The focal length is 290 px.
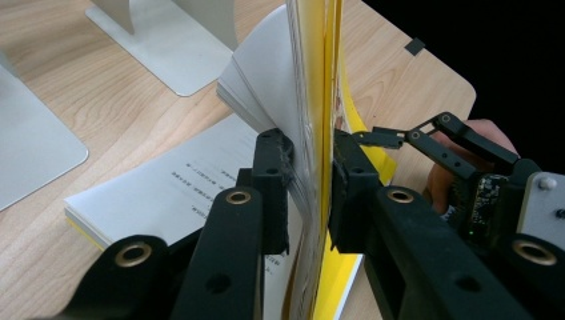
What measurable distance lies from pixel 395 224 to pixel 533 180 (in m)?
0.139

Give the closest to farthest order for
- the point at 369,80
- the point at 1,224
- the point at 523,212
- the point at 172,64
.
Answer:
1. the point at 523,212
2. the point at 1,224
3. the point at 172,64
4. the point at 369,80

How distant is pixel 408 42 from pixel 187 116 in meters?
0.367

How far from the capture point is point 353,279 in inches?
9.06

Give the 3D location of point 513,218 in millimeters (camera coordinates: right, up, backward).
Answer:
(136, -34, -169)

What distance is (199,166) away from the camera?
0.235m

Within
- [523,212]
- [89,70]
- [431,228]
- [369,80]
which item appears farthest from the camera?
[369,80]

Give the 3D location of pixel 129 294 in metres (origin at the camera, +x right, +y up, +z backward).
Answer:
(-0.027, -0.023, -0.050)

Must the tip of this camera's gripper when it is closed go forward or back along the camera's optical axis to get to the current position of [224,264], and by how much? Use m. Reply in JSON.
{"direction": "back", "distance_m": 0.054}

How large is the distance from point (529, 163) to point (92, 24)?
370 mm

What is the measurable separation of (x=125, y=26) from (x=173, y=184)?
0.493 feet

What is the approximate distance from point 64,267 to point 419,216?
0.672 feet

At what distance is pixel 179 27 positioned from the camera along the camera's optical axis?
0.301m

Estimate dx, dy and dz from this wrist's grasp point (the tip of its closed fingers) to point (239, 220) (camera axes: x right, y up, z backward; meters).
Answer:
(-0.015, -0.019, 0.041)

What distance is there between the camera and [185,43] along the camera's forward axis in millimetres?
293

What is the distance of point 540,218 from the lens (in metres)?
0.148

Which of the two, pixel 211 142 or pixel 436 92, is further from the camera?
pixel 436 92

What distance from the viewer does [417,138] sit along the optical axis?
20.6 centimetres

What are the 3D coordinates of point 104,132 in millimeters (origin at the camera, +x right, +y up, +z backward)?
(-138, 21, -224)

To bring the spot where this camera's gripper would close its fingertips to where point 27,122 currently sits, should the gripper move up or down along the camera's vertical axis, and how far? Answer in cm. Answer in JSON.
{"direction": "up", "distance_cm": 2.3}

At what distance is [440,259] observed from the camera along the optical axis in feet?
0.178

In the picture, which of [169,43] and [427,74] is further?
[427,74]

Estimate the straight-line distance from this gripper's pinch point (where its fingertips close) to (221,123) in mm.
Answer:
168

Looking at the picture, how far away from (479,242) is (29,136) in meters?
0.318

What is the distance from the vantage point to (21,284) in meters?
0.166

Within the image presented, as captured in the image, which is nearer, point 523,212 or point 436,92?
point 523,212

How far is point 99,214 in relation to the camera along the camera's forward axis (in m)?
0.196
